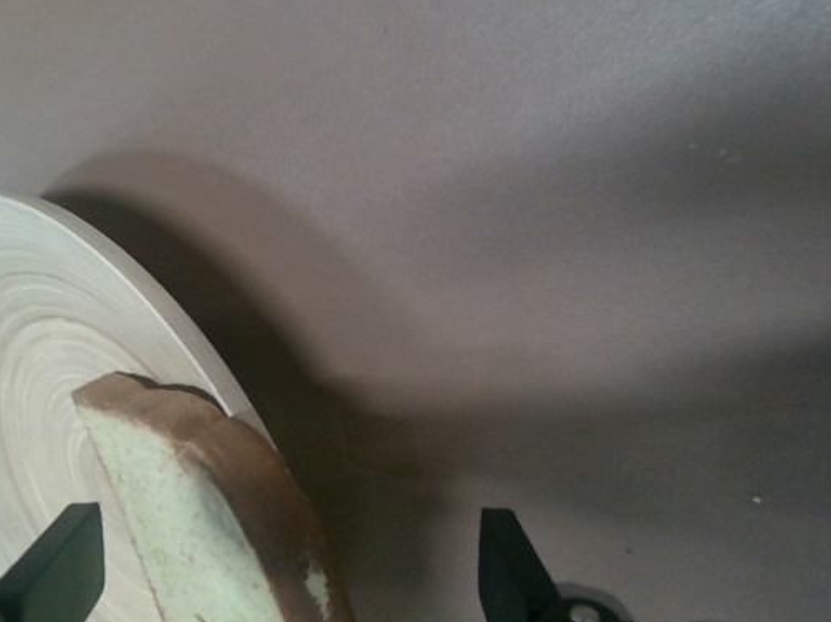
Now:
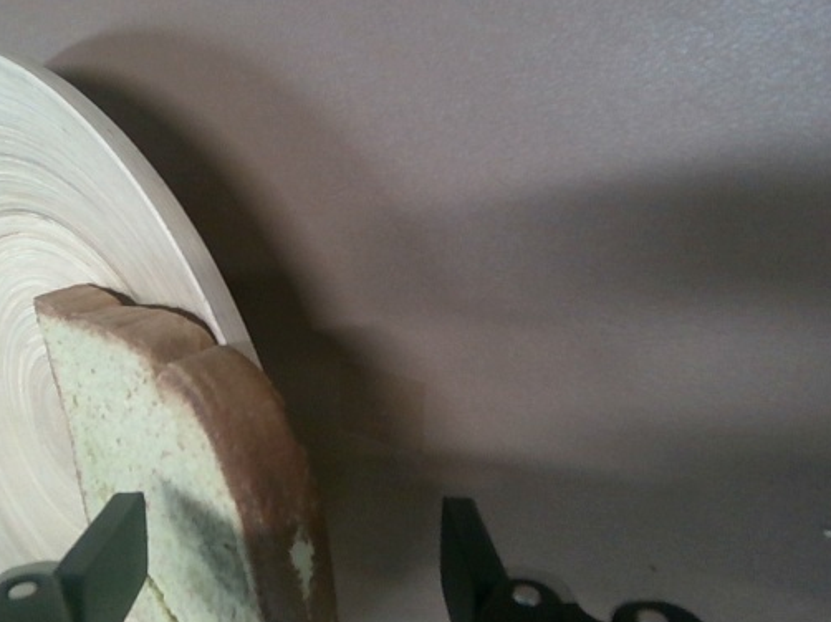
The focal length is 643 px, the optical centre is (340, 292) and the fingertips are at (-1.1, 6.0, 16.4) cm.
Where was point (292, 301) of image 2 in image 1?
[289, 363]
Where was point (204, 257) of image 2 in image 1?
[203, 343]
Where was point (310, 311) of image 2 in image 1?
[306, 369]
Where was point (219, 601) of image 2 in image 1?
out of view
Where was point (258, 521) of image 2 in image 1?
[274, 562]
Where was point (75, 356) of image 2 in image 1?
[112, 439]
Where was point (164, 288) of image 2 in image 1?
[178, 370]
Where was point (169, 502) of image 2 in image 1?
[207, 555]
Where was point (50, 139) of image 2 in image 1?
[63, 258]
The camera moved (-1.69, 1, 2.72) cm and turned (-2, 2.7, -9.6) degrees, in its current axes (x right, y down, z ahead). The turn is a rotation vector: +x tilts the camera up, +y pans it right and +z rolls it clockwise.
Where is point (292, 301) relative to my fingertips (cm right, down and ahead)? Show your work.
Same point in image 1: (289, 363)
Lens distortion: small
Without the rotation = (289, 363) rotated by (2, -2.7, 9.6) degrees = (249, 329)
Shift in x = 249 - 292 = -43 px
Pixels from centre = 249 - 340 = -91 px
Depth = (focal length * move right - pixels from centre * move ahead) / shift = (643 * (-1.69) - (-91) * 2.72) / (-43) = (-1086.67 - (-247.52)) / (-43) = -839.15 / (-43) = 19.5 cm
Right of the camera = (x - centre x) * depth / focal length = (292 - 340) * 19.5 / 643 = -1.5 cm
Down from the camera = (y - centre y) * depth / focal length = (301 - 292) * 19.5 / 643 = 0.3 cm
Offset = (right, down, depth) - fingertips = (-1.5, 0.3, 19.5) - (-1.1, 6.0, 16.4) = (-0.4, -5.7, 3.1) cm
Between the fingers? no
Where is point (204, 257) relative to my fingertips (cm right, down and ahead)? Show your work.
Same point in image 1: (203, 343)
Lens distortion: small
Without the rotation = (203, 343) rotated by (2, -2.7, 9.6) degrees = (167, 295)
Shift in y = 295 - 257 = 38 px
Pixels from centre = 295 - 292 = 3 px
Depth = (focal length * move down - pixels from centre * move ahead) / shift = (643 * 1 - 3 * 2.72) / 38 = (643 - 8.16) / 38 = 634.84 / 38 = 16.7 cm
Right of the camera = (x - centre x) * depth / focal length = (204 - 340) * 16.7 / 643 = -3.5 cm
Down from the camera = (y - centre y) * depth / focal length = (257 - 292) * 16.7 / 643 = -0.9 cm
Offset = (right, down, depth) - fingertips = (-3.5, -0.9, 16.7) - (-1.1, 6.0, 16.4) = (-2.4, -6.9, 0.3) cm
Between the fingers? no
